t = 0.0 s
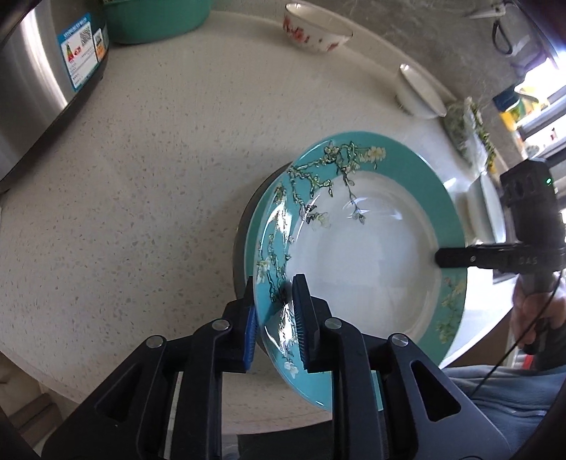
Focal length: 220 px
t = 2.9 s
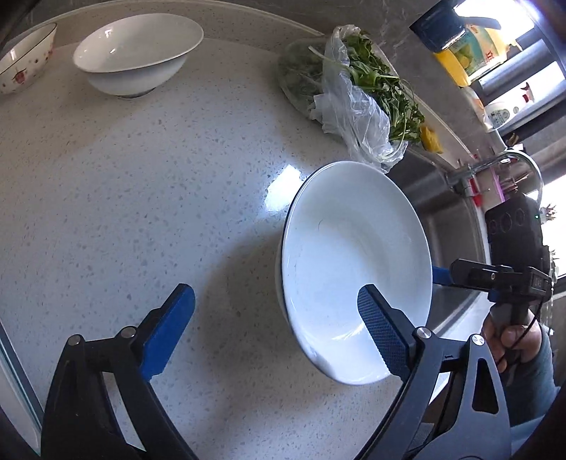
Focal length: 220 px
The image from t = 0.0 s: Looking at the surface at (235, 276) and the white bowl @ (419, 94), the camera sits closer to the surface at (235, 276).
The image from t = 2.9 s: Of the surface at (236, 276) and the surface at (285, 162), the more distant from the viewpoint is the surface at (285, 162).
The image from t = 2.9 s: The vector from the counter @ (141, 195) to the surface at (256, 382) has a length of 0.197 metres.
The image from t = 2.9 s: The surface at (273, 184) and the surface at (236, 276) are 0.098 metres apart.
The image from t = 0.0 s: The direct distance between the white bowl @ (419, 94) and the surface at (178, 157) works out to 0.391 metres.
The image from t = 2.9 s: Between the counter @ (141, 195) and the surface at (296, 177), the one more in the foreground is the counter @ (141, 195).
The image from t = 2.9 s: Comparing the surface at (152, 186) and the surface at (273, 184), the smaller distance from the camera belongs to the surface at (152, 186).
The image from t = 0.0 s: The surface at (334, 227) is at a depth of 0.170 metres.
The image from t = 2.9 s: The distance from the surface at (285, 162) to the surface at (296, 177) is 0.021 metres.
